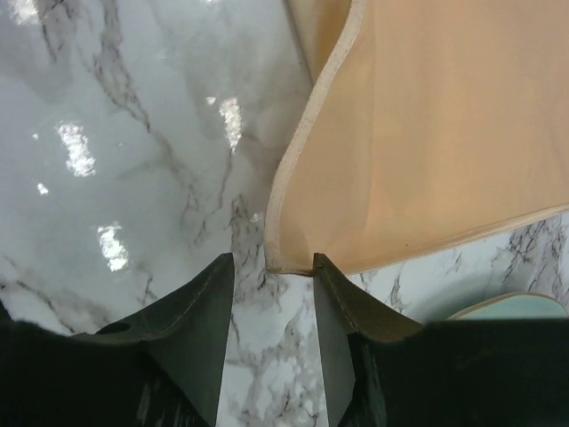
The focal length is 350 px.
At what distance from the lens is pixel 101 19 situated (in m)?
0.13

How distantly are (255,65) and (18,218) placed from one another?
122 millimetres

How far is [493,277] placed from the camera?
0.857 ft

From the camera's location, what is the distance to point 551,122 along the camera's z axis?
227 millimetres

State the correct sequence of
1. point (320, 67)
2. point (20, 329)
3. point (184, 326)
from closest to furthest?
point (20, 329)
point (184, 326)
point (320, 67)

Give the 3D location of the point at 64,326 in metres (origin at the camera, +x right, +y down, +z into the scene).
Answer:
(-0.109, 0.054, 0.169)

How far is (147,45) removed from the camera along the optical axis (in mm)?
141

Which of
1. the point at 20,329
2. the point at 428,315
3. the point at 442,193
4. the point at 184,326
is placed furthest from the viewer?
the point at 428,315

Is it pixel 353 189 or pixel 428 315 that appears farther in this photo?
pixel 428 315

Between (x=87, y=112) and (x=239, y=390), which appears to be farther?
(x=239, y=390)

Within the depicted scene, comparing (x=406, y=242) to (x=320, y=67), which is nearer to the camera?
(x=320, y=67)

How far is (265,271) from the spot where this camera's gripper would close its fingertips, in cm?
4.8

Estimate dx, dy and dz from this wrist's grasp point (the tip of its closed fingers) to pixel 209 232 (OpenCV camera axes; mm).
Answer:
(-33, -11, 28)

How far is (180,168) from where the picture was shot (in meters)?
0.16

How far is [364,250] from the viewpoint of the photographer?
0.20m

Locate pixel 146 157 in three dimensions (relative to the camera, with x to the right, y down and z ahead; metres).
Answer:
(-0.063, -0.026, 0.155)

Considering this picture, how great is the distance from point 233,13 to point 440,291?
0.22 metres

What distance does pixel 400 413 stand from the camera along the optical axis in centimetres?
4.8

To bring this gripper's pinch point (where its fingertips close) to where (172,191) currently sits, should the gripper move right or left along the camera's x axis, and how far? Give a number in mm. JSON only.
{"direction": "left", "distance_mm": 48}

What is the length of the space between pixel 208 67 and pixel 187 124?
0.03 metres

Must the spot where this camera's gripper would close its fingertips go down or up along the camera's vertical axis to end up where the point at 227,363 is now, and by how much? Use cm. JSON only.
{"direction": "down", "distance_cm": 6.9}

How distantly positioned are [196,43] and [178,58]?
10 millimetres

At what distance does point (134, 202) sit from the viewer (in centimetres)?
16.0

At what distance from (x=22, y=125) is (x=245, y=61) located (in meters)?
0.09

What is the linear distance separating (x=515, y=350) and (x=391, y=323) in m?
0.04

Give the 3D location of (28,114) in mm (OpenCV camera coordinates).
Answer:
(-102, -40, 136)

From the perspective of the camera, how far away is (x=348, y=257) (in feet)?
0.66
